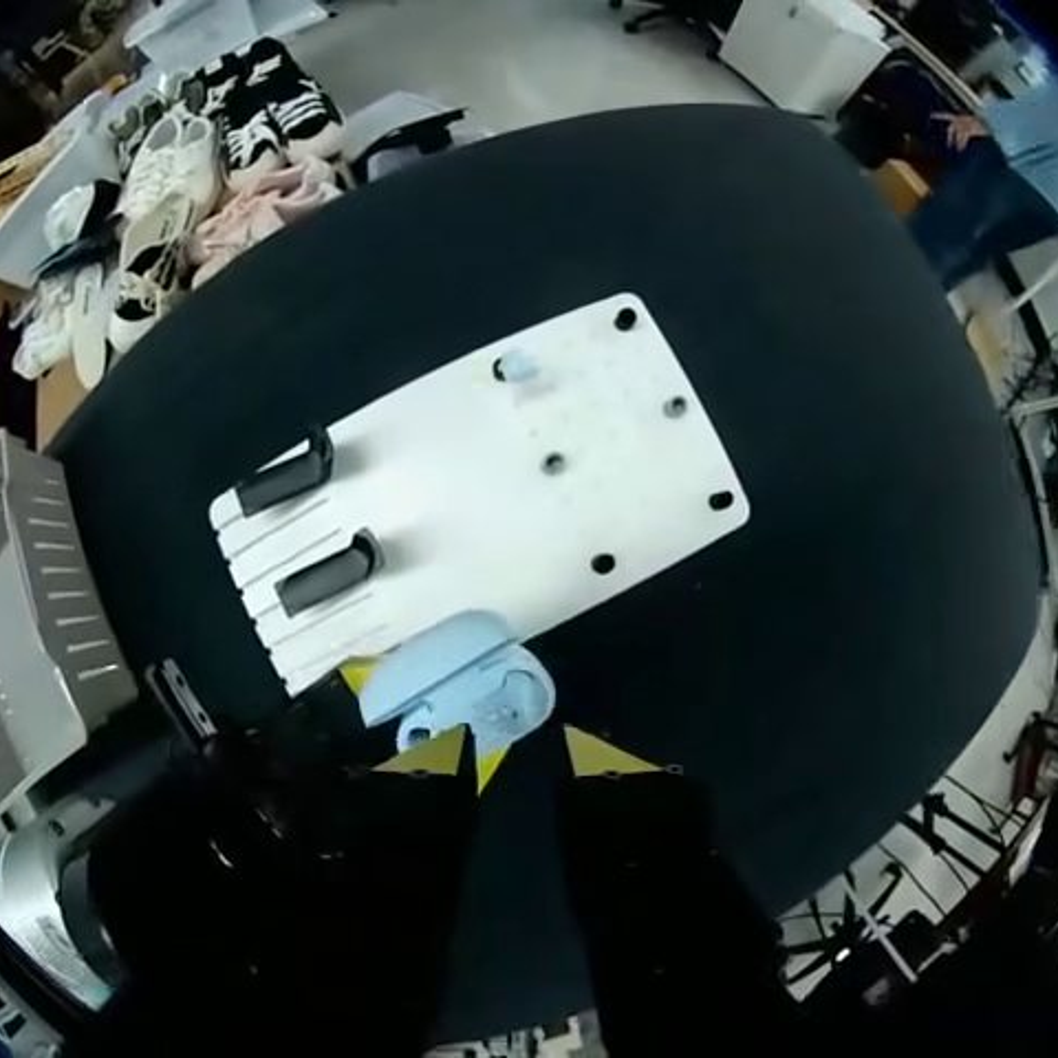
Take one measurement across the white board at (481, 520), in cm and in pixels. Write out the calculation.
Actual span ≈ 15.8 cm
Edges: (412, 382), (537, 633)
Apparent span = √((537 - 412)² + (633 - 382)²) = 280 px
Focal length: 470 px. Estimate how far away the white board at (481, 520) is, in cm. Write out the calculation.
Distance = focal length · actual span / apparent span = 470 · 15.8 / 280 = 26.5 cm
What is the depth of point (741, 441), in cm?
26.1
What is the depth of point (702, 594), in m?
0.264
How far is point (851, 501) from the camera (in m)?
0.266
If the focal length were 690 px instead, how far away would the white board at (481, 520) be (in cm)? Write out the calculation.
Distance = focal length · actual span / apparent span = 690 · 15.8 / 280 = 38.9 cm
